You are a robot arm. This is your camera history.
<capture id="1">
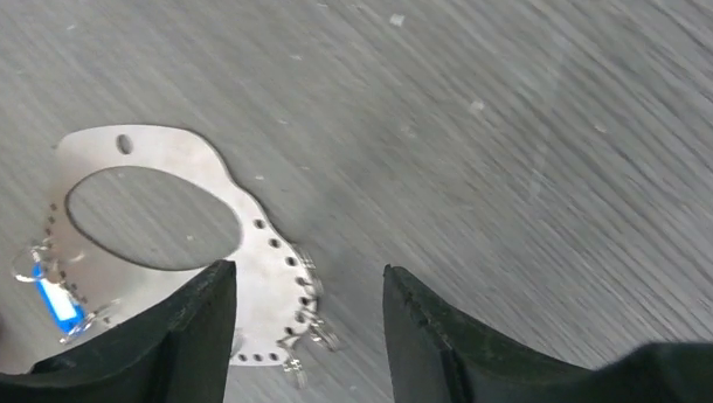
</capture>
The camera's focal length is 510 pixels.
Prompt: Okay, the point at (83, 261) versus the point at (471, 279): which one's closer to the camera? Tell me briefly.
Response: That would be the point at (471, 279).

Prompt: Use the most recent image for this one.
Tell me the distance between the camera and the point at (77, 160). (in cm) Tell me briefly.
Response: 23.5 centimetres.

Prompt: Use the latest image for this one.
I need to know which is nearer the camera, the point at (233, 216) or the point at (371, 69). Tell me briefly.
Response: The closer one is the point at (371, 69).

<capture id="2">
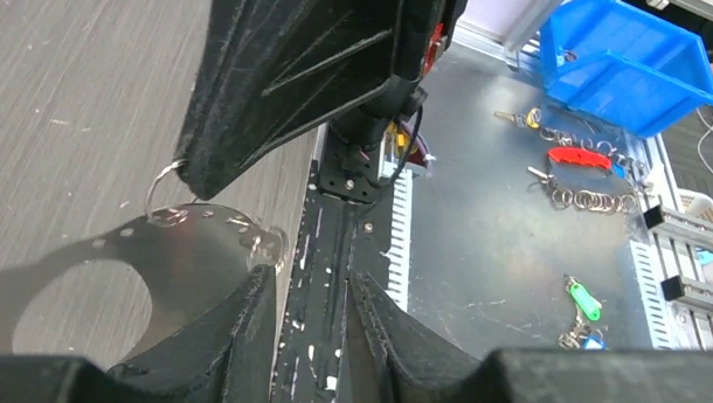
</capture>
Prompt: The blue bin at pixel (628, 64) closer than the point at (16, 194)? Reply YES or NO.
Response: NO

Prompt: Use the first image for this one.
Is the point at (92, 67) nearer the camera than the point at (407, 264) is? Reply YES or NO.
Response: NO

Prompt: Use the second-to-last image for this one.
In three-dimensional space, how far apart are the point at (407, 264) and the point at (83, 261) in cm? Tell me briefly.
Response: Best guess: 18.5 centimetres.

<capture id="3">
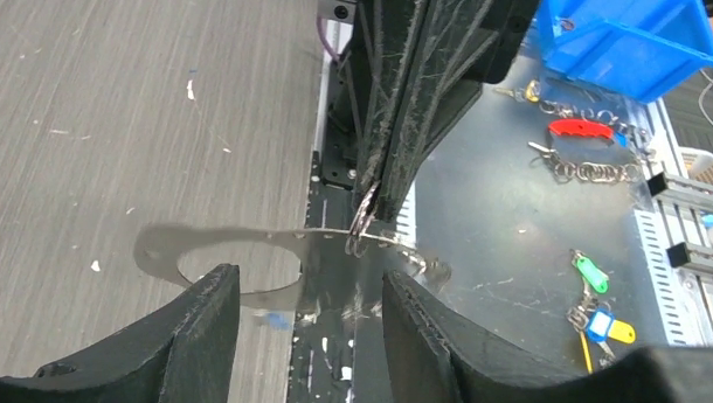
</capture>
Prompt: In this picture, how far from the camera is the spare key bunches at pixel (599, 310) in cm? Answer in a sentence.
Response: The camera is 62.1 centimetres from the spare key bunches at pixel (599, 310).

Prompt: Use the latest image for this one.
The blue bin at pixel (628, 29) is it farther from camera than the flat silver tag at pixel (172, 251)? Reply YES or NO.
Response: YES

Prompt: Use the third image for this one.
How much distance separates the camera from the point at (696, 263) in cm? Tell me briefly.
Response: About 69.6 centimetres from the camera.

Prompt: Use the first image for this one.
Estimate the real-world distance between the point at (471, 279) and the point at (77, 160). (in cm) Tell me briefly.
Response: About 19.1 centimetres.

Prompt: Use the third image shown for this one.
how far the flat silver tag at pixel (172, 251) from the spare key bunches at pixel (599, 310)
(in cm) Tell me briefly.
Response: roughly 49.6 centimetres

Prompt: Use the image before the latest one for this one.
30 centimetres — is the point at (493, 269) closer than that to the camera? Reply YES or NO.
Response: NO

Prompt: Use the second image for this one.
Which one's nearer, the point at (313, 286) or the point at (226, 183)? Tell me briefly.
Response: The point at (226, 183) sits closer.

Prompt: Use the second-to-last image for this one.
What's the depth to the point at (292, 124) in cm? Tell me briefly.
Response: Roughly 16.5 centimetres from the viewpoint.

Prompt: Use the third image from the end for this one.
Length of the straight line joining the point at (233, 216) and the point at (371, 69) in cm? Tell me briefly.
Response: My estimate is 8.6 centimetres.

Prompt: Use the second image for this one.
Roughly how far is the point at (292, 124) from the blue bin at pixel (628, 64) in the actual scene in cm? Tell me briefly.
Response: roughly 73.6 centimetres

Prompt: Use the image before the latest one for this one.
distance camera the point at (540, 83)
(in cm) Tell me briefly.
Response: Around 84.7 centimetres.

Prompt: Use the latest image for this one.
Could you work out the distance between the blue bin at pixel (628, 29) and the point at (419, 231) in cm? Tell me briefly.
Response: Estimated: 44.1 centimetres.

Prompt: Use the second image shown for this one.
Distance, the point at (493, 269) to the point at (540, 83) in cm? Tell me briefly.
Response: 38.5 centimetres or so.

